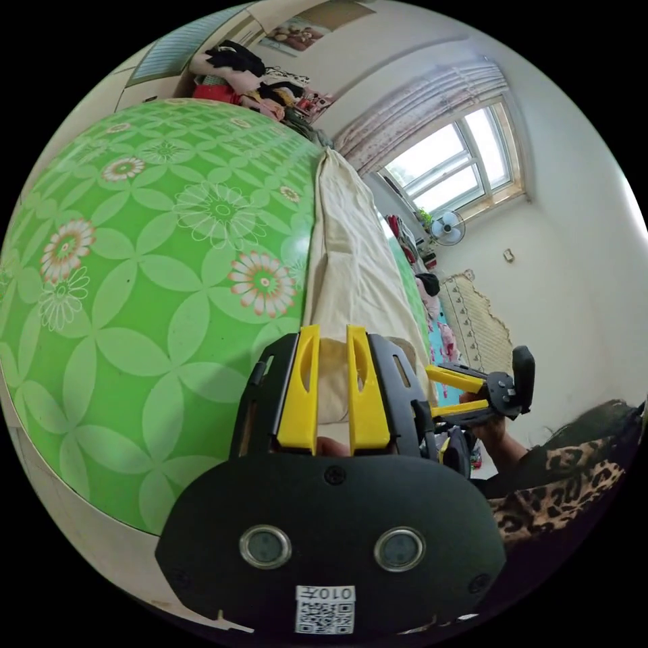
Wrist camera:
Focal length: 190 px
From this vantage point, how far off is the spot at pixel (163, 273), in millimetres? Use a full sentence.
The spot at pixel (163, 273) lies at roughly 130 millimetres from the camera.
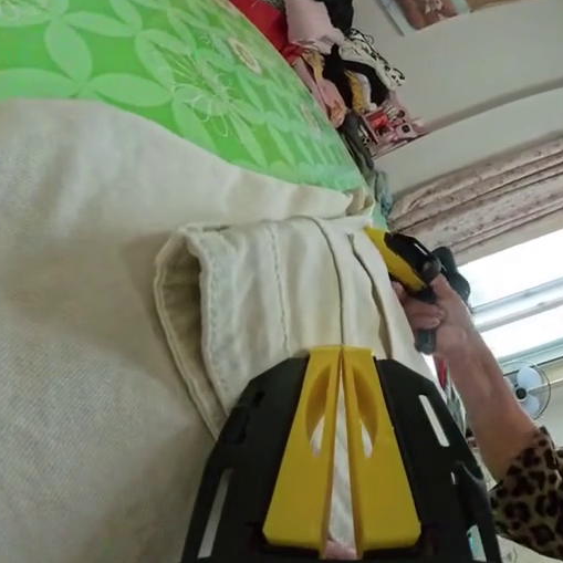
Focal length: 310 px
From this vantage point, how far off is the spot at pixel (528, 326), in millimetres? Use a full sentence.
The spot at pixel (528, 326) lies at roughly 2316 millimetres from the camera.
